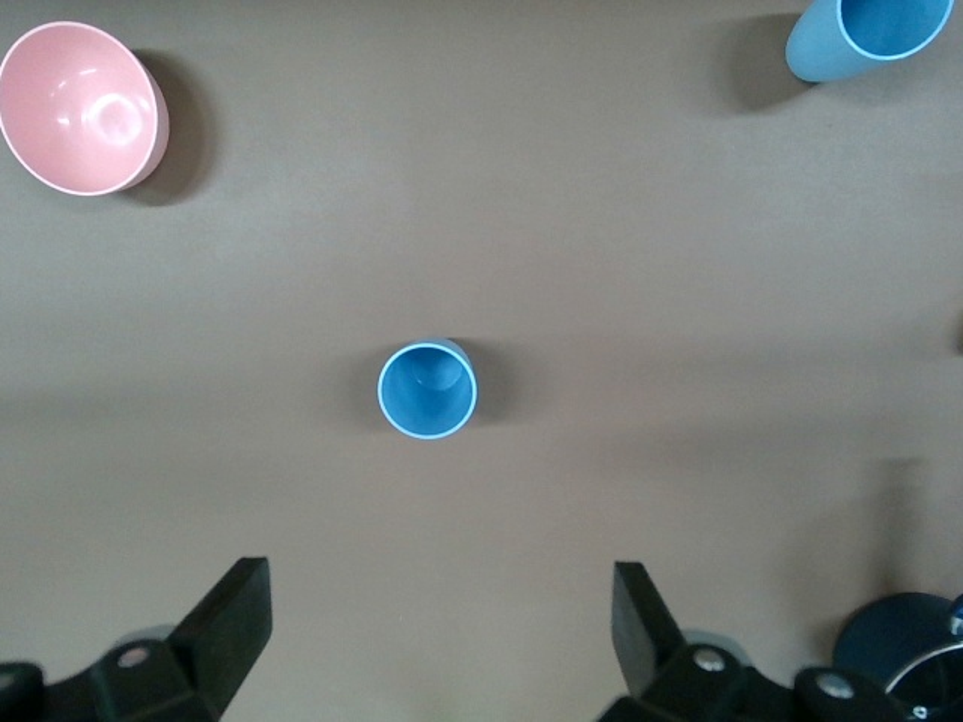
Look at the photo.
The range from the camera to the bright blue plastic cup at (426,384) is 56 cm.
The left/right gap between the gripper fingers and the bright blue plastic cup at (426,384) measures 4 cm to the left.
